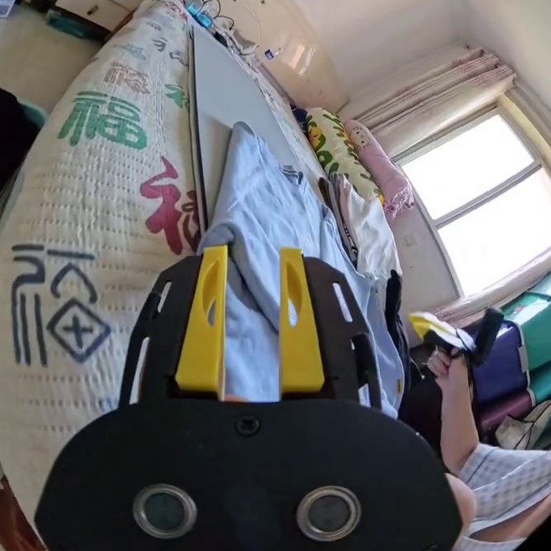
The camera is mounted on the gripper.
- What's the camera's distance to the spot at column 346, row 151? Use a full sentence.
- Along the camera's viewing axis, the spot at column 346, row 151 is 1.47 m out.
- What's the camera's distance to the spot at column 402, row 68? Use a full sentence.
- Along the camera's viewing axis, the spot at column 402, row 68 is 1.66 m out.
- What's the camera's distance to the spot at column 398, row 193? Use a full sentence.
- Along the camera's viewing axis, the spot at column 398, row 193 is 1.44 m out.
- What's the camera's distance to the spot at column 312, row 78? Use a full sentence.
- Along the camera's viewing axis, the spot at column 312, row 78 is 1.74 m out.
